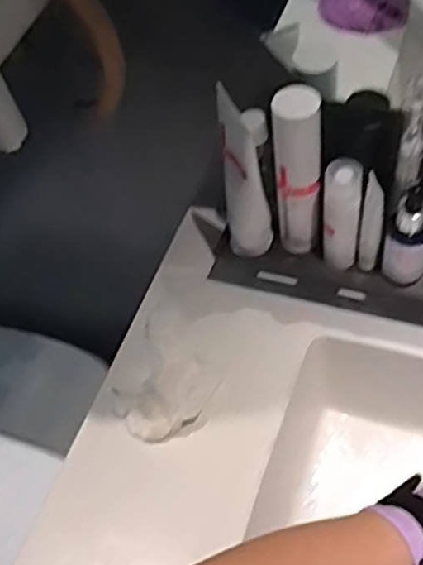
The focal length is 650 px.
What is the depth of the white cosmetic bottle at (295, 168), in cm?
55.6
